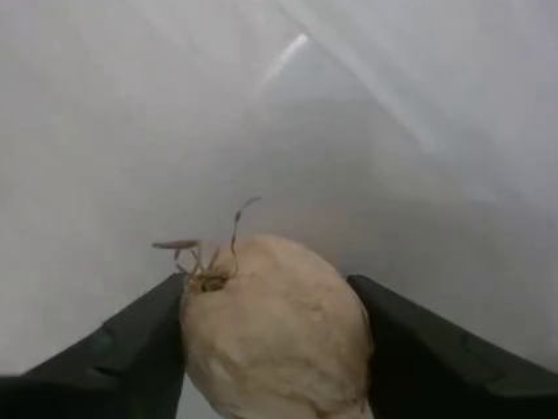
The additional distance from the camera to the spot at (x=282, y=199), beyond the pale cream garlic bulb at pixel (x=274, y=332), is three centimetres.
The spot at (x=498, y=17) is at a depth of eleven centimetres.
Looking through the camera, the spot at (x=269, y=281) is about nine centimetres away.
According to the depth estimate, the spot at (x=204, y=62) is eleven centimetres from the camera.
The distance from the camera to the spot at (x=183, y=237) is twelve centimetres.
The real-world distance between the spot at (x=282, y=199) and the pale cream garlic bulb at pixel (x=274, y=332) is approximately four centimetres.
